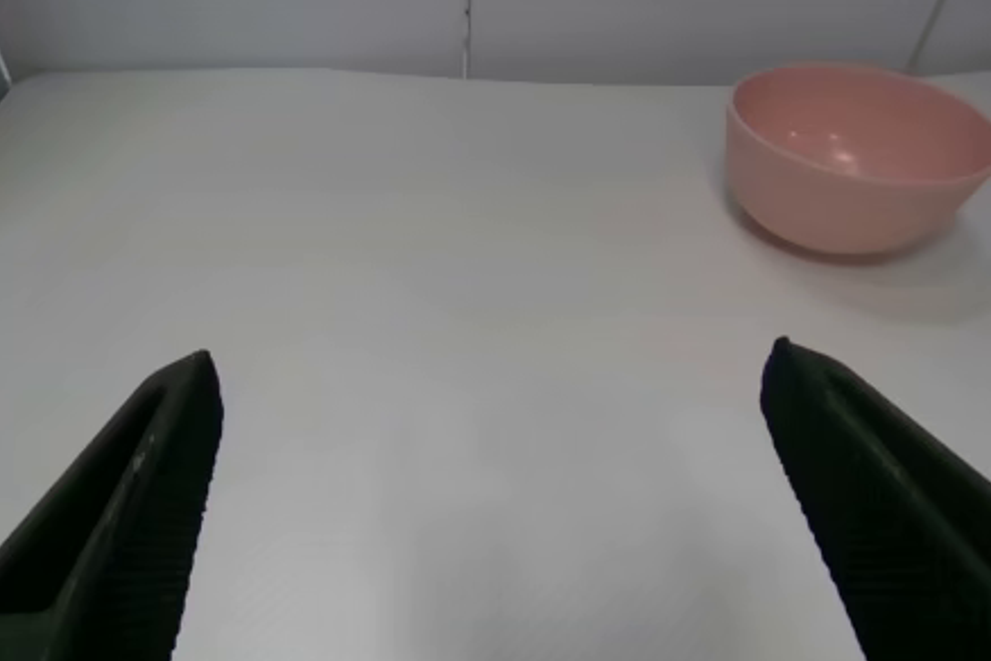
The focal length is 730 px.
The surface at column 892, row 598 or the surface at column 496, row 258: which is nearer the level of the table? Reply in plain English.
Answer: The surface at column 496, row 258 is lower.
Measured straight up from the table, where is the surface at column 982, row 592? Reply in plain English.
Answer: It's 18.9 centimeters up.
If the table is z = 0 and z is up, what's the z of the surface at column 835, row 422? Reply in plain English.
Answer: Its height is 18.1 centimeters.
